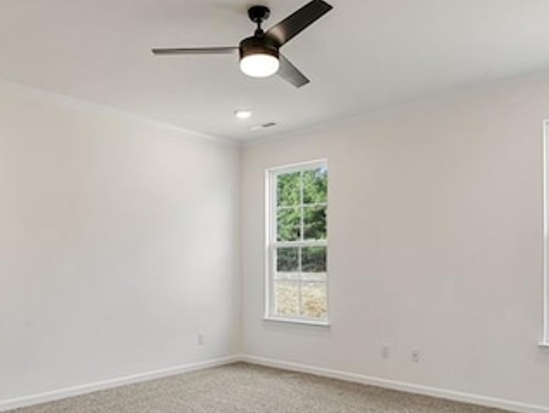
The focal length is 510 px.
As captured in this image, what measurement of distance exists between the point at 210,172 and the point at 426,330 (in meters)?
2.90

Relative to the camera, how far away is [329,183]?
17.9ft

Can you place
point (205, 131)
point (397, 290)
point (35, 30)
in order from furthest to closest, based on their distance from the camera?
point (205, 131)
point (397, 290)
point (35, 30)

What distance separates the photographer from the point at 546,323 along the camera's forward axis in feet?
13.2

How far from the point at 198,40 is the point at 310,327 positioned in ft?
10.5

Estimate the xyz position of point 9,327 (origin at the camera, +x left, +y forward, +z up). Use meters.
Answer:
(2.19, 3.99, -0.99)

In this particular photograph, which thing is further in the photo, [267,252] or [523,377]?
[267,252]

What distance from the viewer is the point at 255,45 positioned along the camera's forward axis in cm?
287

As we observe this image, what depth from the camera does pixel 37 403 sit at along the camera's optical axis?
4.03m

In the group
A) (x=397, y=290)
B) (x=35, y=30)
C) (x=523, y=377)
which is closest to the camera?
(x=35, y=30)

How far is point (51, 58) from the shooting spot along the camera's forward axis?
3.70 m

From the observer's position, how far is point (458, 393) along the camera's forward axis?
4351 millimetres

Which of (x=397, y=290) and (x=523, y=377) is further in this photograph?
(x=397, y=290)

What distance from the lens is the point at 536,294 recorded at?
408cm

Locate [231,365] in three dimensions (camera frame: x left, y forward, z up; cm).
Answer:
(51, 571, -185)

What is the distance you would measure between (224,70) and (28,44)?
4.46 ft

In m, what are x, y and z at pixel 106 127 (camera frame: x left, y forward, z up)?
(1.61, 4.86, 0.73)

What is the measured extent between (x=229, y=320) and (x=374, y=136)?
2.65 metres

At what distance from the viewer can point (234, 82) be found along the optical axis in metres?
4.19

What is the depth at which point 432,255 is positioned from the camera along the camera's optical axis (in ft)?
15.3

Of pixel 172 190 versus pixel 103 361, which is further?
pixel 172 190

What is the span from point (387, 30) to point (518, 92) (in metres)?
1.56

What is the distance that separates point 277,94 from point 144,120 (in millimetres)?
1499
